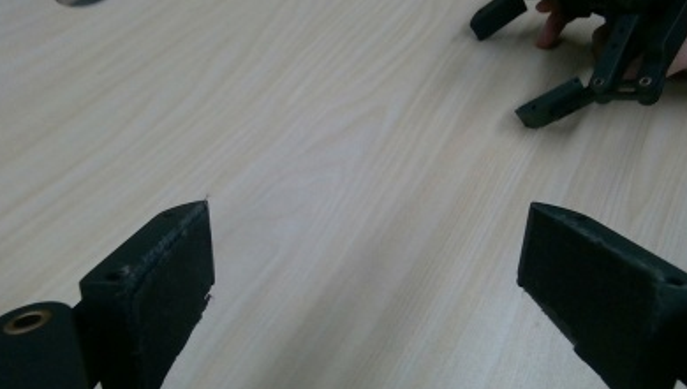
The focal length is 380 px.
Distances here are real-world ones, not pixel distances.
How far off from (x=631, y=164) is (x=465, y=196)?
122 mm

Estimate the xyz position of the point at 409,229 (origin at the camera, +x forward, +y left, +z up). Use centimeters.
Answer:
(22.3, -3.8, -2.1)

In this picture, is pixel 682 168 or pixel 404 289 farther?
pixel 682 168

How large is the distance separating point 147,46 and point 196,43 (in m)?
0.037

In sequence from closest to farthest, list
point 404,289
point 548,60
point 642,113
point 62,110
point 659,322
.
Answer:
point 659,322, point 404,289, point 62,110, point 642,113, point 548,60

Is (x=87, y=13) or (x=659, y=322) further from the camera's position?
(x=87, y=13)

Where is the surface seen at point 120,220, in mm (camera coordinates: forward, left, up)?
(212, 127, -15)

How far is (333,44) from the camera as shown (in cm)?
30.3

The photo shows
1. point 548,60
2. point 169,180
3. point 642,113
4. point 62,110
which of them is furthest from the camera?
point 548,60

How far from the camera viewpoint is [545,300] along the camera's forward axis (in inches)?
3.44

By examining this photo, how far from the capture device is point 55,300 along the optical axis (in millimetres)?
188

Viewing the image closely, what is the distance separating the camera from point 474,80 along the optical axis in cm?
29.3

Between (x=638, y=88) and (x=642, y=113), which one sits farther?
(x=642, y=113)

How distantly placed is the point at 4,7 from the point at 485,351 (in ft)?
1.411

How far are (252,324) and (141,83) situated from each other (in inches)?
7.59

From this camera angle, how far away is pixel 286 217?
8.71 inches

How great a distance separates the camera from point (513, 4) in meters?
0.298

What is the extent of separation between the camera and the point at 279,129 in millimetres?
255

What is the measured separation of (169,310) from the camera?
72 mm

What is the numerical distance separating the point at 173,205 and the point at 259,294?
0.076 m

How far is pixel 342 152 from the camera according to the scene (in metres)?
0.248

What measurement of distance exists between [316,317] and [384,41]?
0.738 ft

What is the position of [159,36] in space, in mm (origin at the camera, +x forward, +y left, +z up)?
(296, 146, 126)
